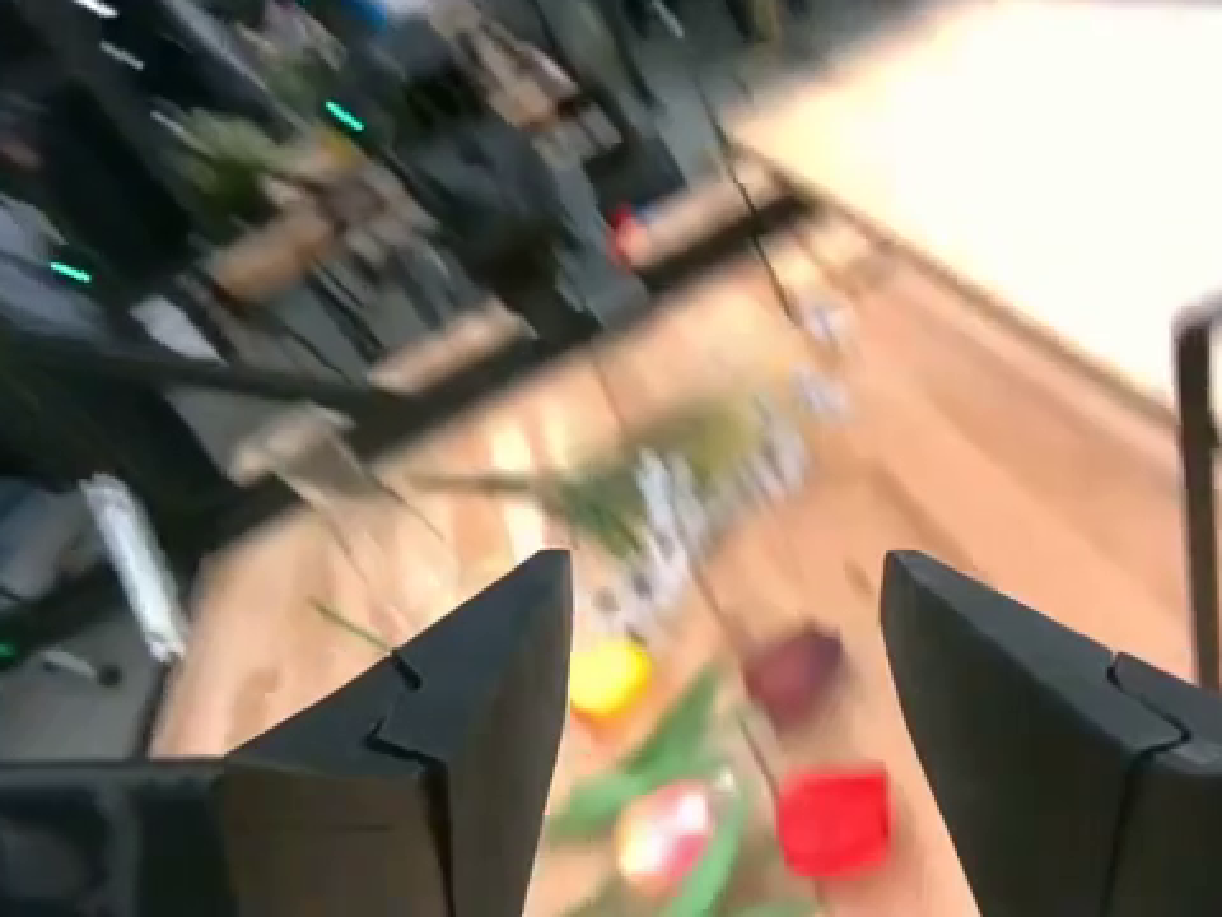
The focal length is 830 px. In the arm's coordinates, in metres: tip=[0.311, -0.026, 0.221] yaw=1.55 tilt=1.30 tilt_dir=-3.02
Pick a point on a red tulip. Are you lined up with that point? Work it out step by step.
Red tulip: at (828, 816)
Spot straight below the gripper: below the picture
Gap right in the picture ≈ -0.051 m
Gap up in the picture ≈ 0.080 m
Picture right, in the arm's axes = (cos(yaw), sin(yaw)) = (cos(1.55), sin(1.55)) = (0.021, 1.000)
Picture up, in the arm's axes = (-sin(yaw), cos(yaw)) = (-1.000, 0.021)
Move = gap right × picture right + gap up × picture up = -0.051 × (0.021, 1.000) + 0.080 × (-1.000, 0.021) = (-0.081, -0.049) m
Target = tip + move = (0.311, -0.026) + (-0.081, -0.049) = (0.230, -0.075) m
Length of the move = √((-0.081)² + (-0.049)²) = 0.095 m
Lined up (within 0.02 m)? 0.095 ≥ 0.02, so no
